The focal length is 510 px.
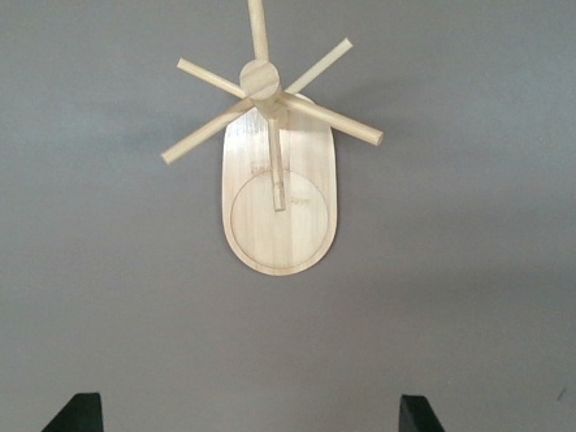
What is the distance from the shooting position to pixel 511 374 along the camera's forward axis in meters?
0.63

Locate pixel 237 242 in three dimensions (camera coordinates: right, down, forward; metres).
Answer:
(-0.061, 0.033, 0.610)

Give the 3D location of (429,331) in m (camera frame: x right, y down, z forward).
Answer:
(0.177, 0.144, 0.626)

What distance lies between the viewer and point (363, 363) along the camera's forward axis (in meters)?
0.63

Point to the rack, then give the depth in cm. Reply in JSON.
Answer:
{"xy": [278, 223], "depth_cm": 60.7}

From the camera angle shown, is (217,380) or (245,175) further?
(217,380)

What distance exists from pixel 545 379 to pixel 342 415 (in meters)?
0.26

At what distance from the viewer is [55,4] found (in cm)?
59.5

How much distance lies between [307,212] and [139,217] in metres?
0.21

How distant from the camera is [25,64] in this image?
0.60m

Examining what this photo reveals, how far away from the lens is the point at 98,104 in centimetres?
60.6

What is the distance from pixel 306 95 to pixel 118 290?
0.33 m

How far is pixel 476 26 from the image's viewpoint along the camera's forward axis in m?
0.59

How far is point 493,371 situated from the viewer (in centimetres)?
63.0

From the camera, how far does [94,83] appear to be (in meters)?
0.60

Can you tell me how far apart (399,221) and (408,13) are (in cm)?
24.1
